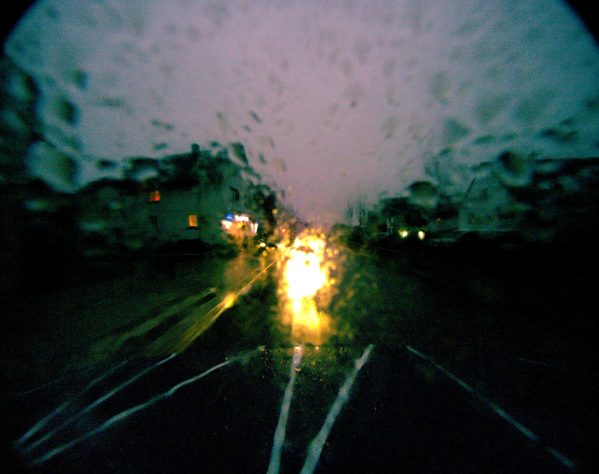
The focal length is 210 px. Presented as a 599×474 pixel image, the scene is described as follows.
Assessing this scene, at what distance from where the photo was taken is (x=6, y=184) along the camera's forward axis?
498cm

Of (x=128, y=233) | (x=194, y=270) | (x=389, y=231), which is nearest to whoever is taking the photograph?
(x=194, y=270)

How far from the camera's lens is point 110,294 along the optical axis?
6.28 meters

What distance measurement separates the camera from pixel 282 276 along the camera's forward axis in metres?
9.06

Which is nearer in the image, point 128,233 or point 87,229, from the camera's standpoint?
point 128,233

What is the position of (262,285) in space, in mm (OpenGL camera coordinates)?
(-1400, -1646, -7624)

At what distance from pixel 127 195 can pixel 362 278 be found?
2243cm

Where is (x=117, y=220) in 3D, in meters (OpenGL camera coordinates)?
(-17.46, 1.83, -20.08)

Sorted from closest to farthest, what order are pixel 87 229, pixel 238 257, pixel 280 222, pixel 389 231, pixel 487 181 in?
pixel 238 257, pixel 87 229, pixel 487 181, pixel 280 222, pixel 389 231

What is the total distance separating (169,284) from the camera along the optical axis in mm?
5139

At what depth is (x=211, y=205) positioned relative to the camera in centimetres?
1756

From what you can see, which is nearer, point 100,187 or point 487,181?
point 100,187

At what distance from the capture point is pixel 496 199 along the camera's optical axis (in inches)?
857

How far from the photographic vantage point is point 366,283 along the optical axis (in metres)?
7.79

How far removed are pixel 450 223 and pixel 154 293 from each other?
4350 centimetres

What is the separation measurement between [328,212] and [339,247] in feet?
89.5

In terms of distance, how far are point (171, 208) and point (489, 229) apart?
32.1 meters

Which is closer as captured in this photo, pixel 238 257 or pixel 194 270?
pixel 194 270

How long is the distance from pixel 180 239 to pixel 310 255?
12.0 metres

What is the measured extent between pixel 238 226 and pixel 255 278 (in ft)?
42.2

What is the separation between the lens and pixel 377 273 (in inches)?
389

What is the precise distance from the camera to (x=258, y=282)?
26.3ft

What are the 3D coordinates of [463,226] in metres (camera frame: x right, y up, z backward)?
(20.88, 1.71, -27.04)
